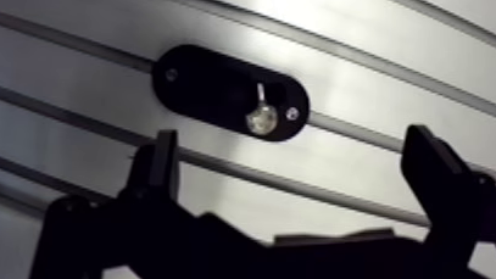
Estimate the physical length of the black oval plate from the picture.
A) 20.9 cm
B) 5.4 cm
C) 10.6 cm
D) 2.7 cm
C
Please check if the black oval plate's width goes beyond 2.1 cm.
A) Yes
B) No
A
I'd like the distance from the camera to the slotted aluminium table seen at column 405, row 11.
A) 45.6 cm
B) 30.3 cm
B
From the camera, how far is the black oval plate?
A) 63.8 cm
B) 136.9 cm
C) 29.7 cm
C
